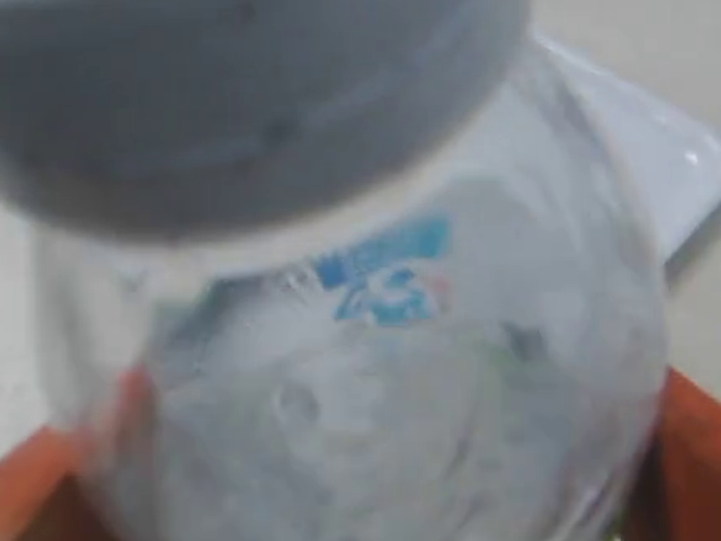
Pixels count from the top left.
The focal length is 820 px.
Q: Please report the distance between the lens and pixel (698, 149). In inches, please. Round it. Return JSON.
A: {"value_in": 16}
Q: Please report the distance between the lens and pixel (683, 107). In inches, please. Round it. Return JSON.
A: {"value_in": 17}
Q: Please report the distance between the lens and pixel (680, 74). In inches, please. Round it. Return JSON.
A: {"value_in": 17}
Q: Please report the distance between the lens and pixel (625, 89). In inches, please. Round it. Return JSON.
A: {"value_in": 17}
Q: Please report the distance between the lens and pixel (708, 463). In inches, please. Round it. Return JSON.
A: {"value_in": 3}
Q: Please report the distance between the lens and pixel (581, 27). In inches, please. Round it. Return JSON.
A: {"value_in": 18}
